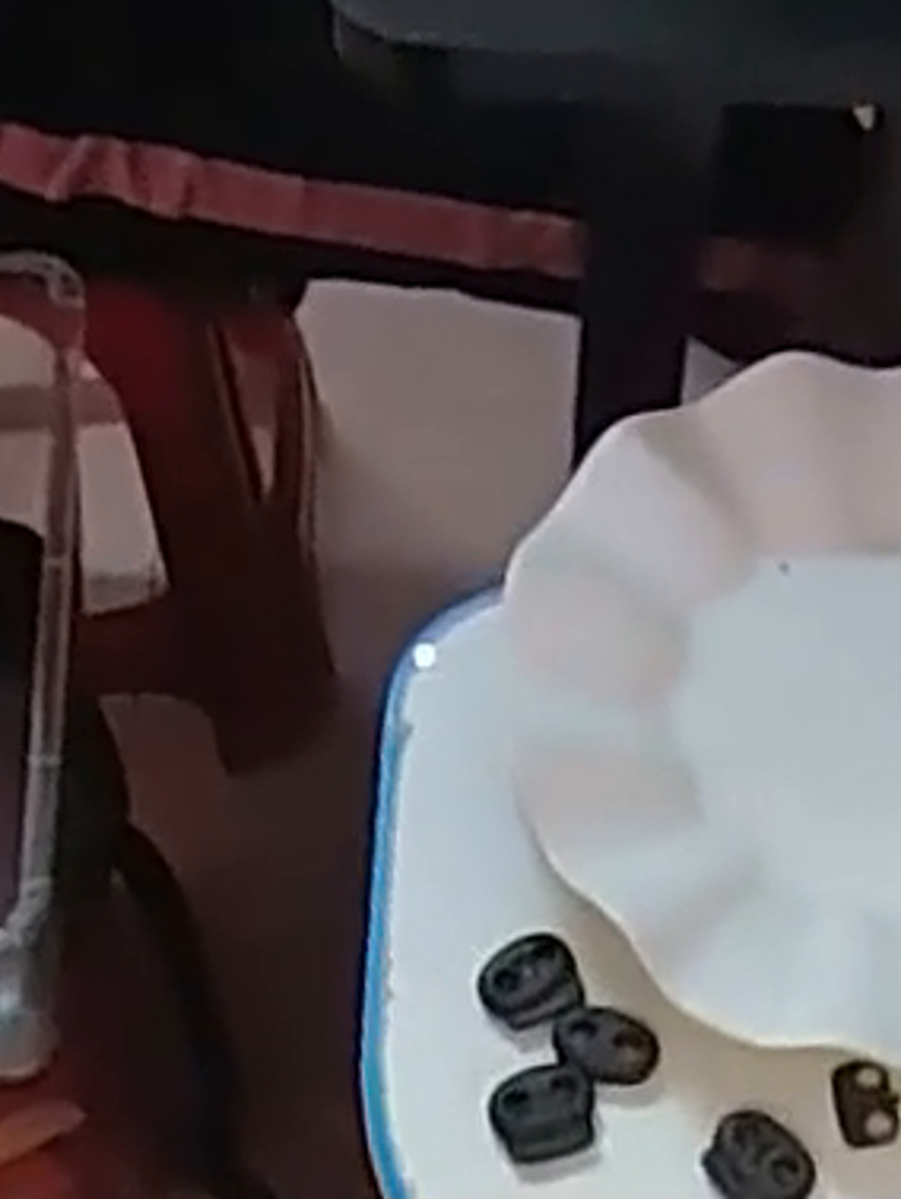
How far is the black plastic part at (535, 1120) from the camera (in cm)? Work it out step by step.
Endpoints: (488, 1113), (594, 1113)
Actual size ≈ 2.2 cm
Apparent size = 594 − 488 = 106 px
Focal length ≈ 2080 px
Distance = focal length × actual size ÷ apparent size = 2080 × 2.2 ÷ 106 = 43.2 cm
